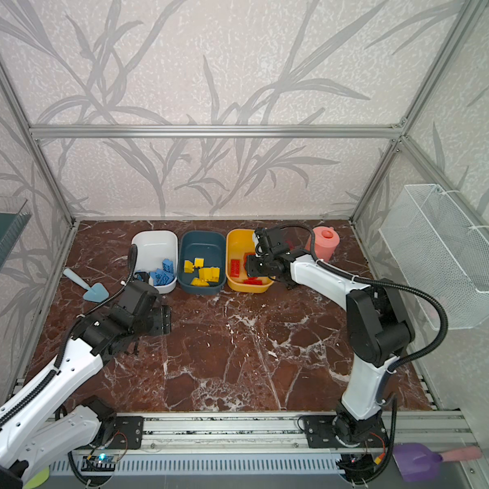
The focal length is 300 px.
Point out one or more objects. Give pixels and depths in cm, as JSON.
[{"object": "purple toy shovel pink handle", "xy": [417, 463], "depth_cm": 70.2}]
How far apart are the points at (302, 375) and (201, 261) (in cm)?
47.4
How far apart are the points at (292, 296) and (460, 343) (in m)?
0.440
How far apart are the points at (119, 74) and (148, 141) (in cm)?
21.5
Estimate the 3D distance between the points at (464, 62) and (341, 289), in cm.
71.5
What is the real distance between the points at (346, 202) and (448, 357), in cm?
63.0
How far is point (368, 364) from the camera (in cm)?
52.3
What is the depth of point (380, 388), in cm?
58.6
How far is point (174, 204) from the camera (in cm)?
122.6
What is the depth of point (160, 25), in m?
0.765
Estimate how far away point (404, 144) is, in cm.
95.6
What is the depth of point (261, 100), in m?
0.912
